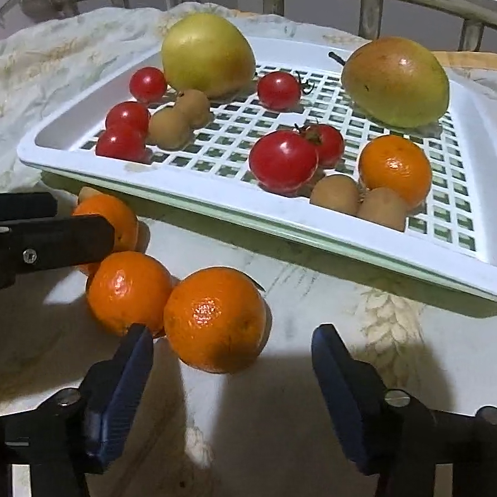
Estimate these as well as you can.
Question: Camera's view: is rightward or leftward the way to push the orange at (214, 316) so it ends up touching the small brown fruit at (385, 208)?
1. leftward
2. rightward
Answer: 2.

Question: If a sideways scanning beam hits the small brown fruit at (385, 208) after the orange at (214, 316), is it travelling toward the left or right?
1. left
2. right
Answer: 2.

